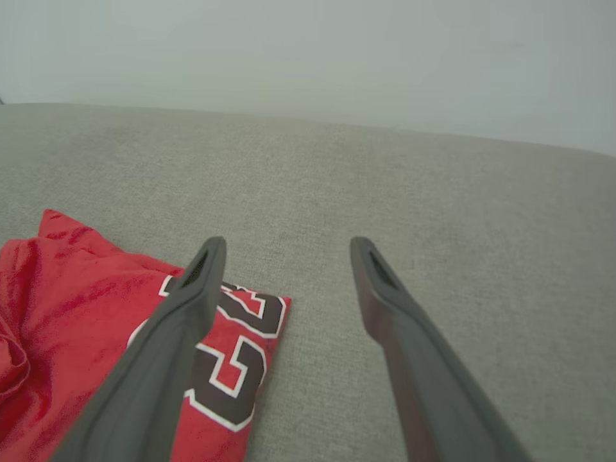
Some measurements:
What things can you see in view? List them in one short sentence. I can see a red cloth item with a black and white pattern, a grey surface, a pale wall and my two gripper fingers.
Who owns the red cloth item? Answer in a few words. Can't tell from the photo.
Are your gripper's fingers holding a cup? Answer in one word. No
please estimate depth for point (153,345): The camera's distance to point (153,345) comes out to 2.6 inches.
